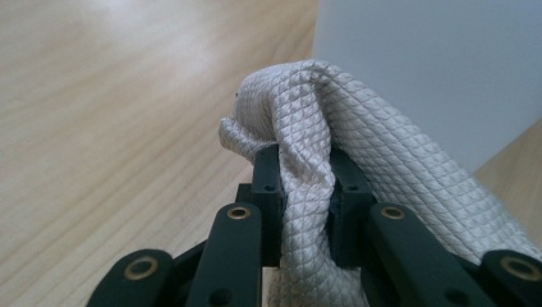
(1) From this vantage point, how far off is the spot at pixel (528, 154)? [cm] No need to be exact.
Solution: 17
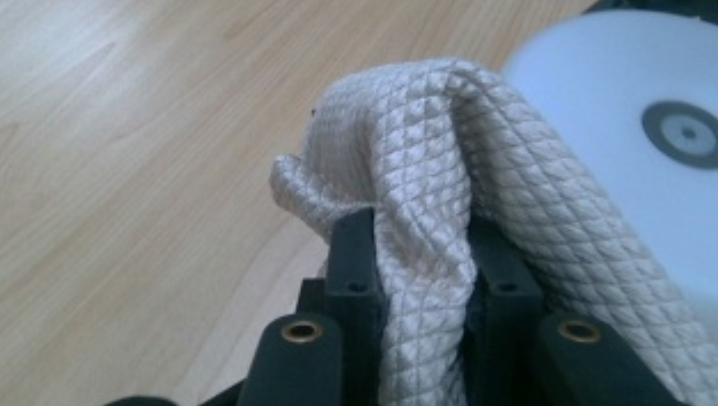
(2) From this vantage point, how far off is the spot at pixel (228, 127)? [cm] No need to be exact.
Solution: 26
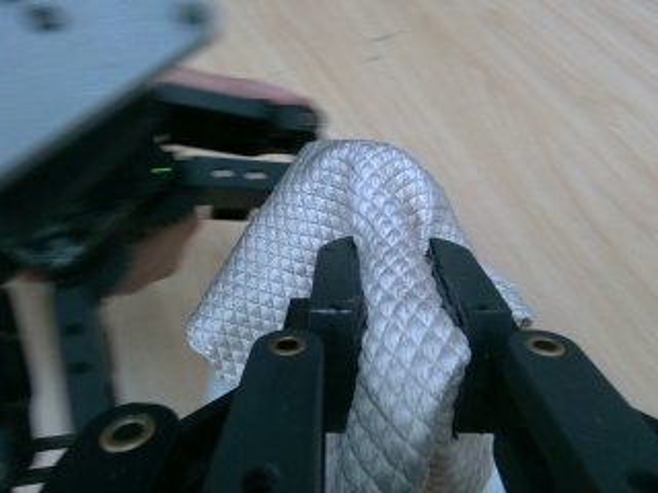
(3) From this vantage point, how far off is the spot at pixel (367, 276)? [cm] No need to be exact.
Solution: 9
